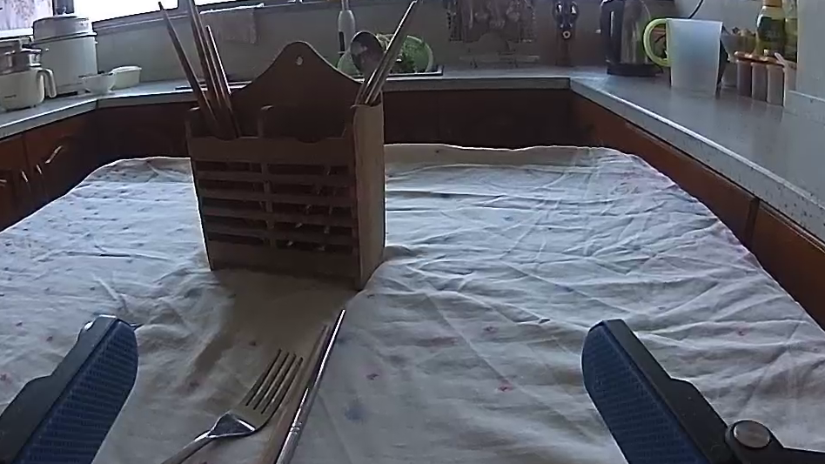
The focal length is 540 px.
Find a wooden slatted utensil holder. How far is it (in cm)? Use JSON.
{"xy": [289, 194], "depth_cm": 40.6}
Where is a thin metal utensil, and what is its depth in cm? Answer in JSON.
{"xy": [264, 395], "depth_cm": 27.7}
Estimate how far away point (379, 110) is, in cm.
42.1
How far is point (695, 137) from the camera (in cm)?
59.6
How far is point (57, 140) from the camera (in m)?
1.397
